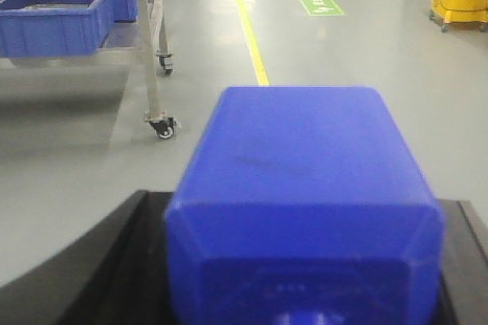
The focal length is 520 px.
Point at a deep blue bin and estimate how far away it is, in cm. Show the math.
Pixel: (304, 216)
Opposite edges: (168, 240), (441, 240)
Size in pixels = 441 − 168 = 273 px
True size ≈ 4.1 cm
Depth = focal length × true size ÷ size in pixels = 520 × 4.1 ÷ 273 = 7.8 cm
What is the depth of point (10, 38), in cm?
180.9
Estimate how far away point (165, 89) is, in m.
2.53
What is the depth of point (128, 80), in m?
2.62
